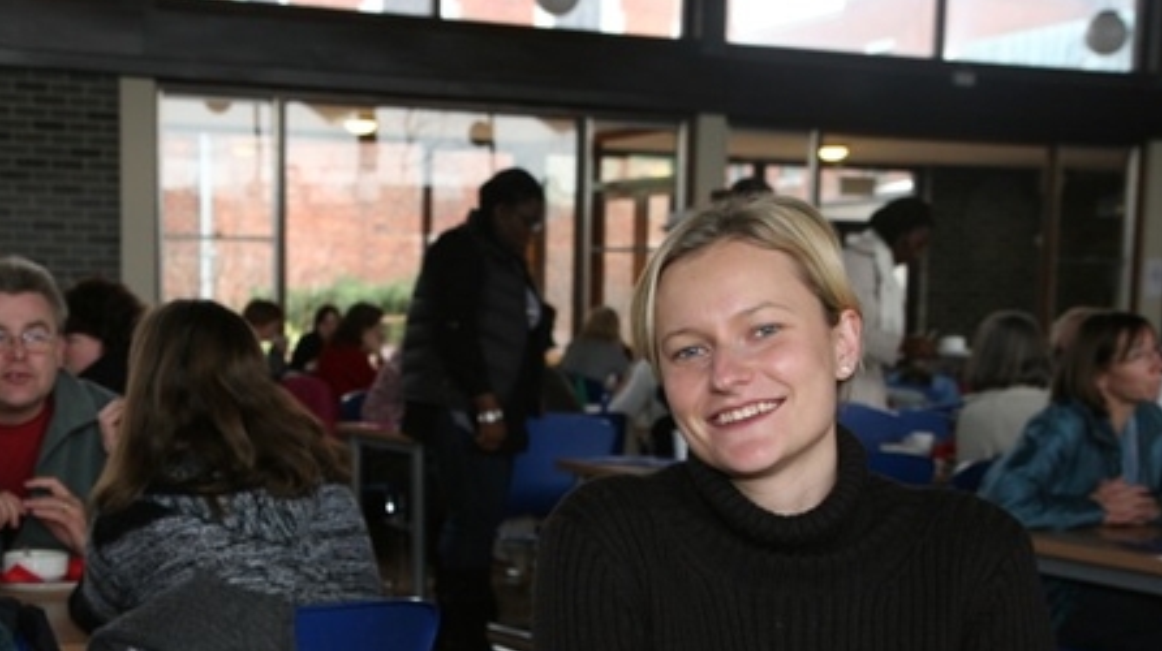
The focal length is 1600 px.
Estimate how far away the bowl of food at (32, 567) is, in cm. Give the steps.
Edges: (2, 565), (69, 566)
Actual size ≈ 13.8 cm
Apparent size = sqrt((69 - 2)^2 + (566 - 565)^2) = 67 px
Depth = focal length * actual size / apparent size = 1600 * 13.8 / 67 = 329.6 cm
